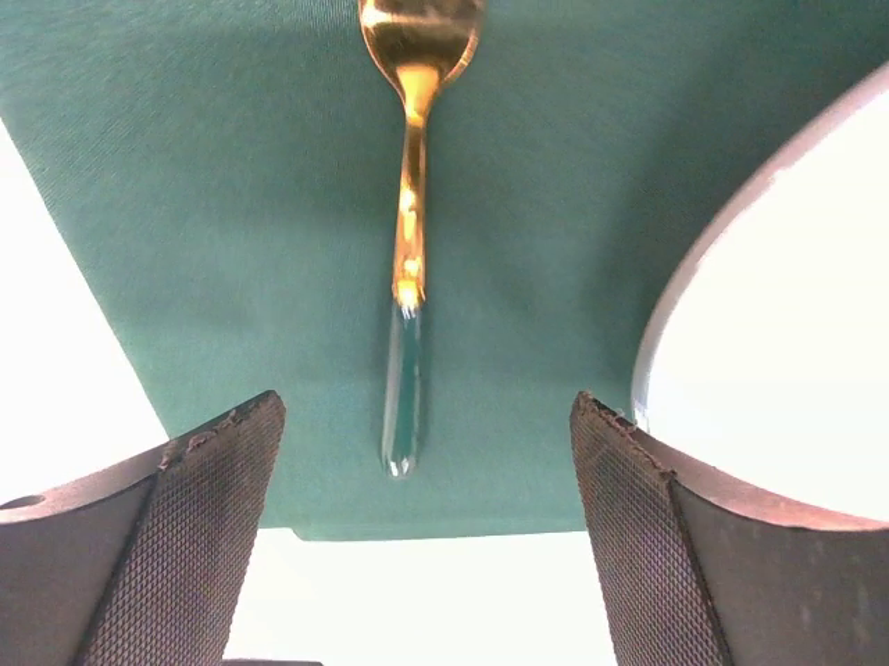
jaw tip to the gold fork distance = 3 inches.
